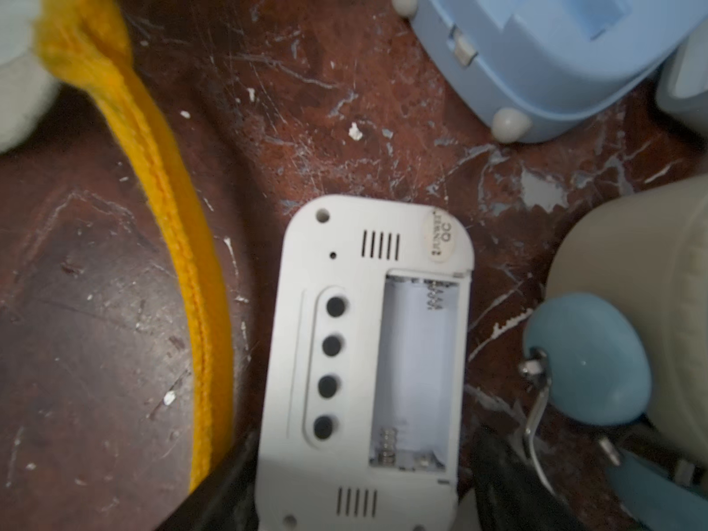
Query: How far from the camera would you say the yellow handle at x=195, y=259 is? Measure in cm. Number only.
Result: 8.5
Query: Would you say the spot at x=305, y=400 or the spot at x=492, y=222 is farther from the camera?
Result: spot at x=492, y=222
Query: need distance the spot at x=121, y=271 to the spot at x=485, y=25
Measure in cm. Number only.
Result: 14.3
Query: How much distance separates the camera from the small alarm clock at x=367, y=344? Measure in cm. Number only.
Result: 8.2
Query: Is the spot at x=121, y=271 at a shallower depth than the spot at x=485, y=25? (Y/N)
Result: N
